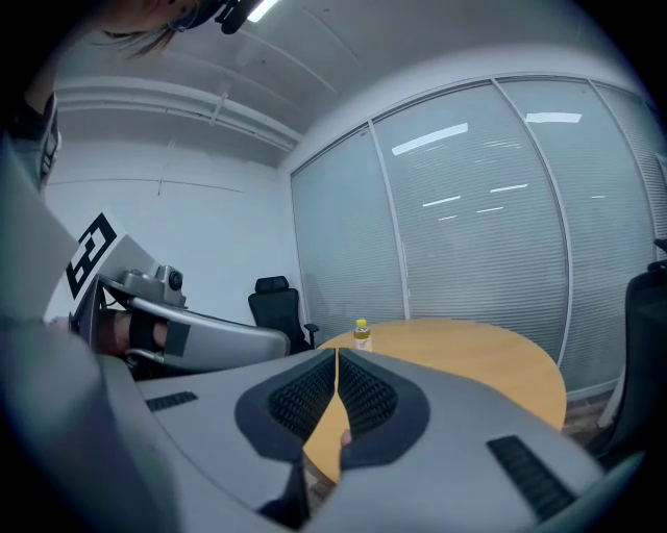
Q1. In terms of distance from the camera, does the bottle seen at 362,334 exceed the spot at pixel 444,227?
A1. No.

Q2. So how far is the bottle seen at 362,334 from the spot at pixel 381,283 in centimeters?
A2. As the crow flies, the bottle seen at 362,334 to the spot at pixel 381,283 is 60.5 centimetres.

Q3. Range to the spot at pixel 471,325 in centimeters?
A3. The spot at pixel 471,325 is at a depth of 68.6 centimetres.

